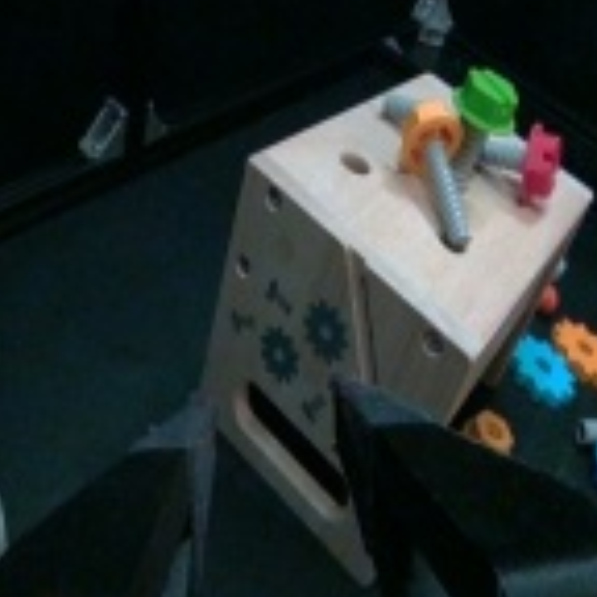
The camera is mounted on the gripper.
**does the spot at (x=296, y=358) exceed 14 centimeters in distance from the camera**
yes

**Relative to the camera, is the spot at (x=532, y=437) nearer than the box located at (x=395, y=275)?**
no

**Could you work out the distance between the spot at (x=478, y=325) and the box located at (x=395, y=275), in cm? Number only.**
3.5

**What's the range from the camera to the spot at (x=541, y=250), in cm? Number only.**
31.0

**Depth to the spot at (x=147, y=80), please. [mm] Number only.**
445

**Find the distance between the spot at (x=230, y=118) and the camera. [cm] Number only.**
53.1

